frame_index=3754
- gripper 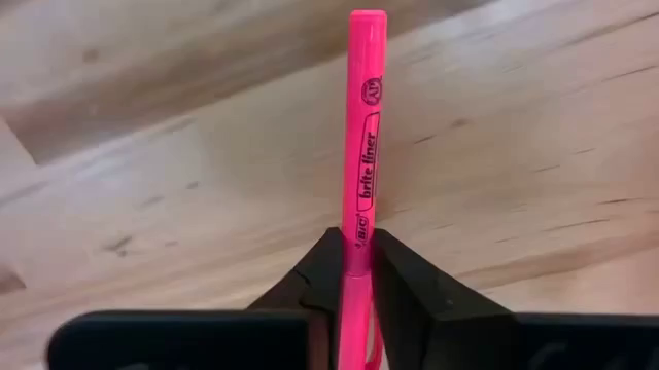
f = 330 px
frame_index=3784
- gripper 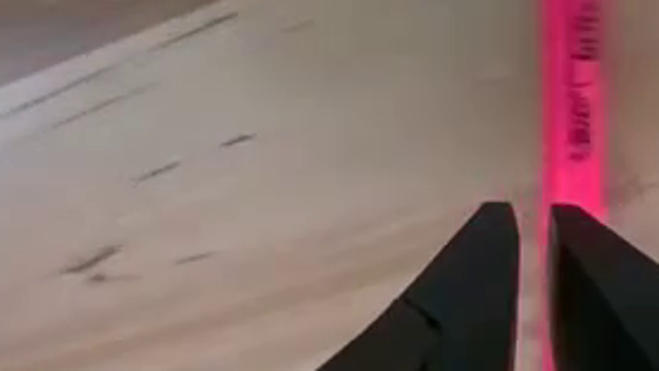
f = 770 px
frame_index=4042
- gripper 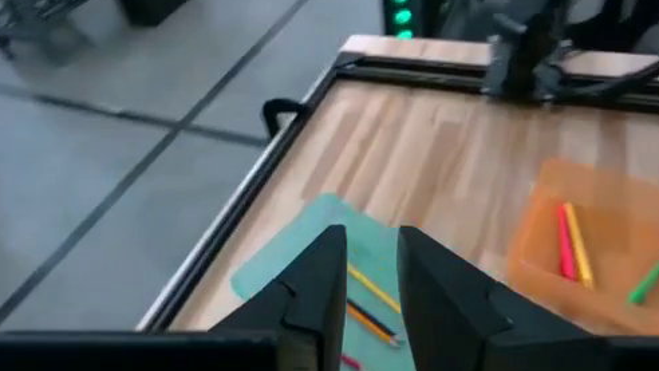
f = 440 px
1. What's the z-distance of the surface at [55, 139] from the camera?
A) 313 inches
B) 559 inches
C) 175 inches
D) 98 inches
D
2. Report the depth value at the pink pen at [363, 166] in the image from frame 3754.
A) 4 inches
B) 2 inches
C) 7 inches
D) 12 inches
A
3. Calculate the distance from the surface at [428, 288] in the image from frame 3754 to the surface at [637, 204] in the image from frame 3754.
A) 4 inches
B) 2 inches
A
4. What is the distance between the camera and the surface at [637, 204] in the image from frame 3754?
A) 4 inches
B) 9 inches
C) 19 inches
A
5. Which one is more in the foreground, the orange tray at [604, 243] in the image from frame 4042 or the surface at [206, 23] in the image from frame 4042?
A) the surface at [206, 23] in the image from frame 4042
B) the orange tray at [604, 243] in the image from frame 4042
B
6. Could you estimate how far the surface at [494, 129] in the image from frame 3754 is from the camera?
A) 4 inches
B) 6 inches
A
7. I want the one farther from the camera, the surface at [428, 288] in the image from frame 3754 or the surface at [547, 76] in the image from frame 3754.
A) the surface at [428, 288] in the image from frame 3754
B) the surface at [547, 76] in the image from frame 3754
B
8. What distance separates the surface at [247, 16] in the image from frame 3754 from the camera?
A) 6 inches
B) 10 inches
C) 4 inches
C
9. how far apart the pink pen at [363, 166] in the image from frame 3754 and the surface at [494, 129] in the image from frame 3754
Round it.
2 inches
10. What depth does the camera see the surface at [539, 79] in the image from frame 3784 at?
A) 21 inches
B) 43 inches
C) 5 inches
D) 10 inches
C
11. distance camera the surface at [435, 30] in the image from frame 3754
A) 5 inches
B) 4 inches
B
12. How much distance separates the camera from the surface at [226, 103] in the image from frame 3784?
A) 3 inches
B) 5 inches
B
